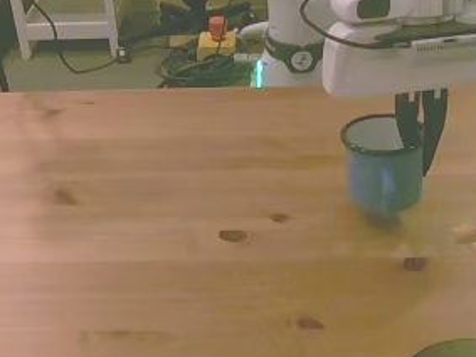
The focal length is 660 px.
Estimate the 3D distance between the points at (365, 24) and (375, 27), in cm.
1.0
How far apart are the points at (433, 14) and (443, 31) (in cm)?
2.9
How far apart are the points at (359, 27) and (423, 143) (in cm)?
15.4
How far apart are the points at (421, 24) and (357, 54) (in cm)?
6.5
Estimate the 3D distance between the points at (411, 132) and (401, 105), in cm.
3.2
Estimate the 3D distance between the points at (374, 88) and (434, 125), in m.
0.082
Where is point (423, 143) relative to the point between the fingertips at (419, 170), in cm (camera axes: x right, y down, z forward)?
-0.2, -2.9, -1.6
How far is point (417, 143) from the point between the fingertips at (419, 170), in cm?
3.8
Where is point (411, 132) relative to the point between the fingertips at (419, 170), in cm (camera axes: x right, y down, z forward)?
-1.8, -4.2, -2.7
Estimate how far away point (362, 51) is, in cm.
65.4
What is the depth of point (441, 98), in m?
0.680
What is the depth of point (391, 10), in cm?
62.4
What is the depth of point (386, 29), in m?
0.635
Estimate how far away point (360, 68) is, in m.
0.657
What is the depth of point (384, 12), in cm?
62.4
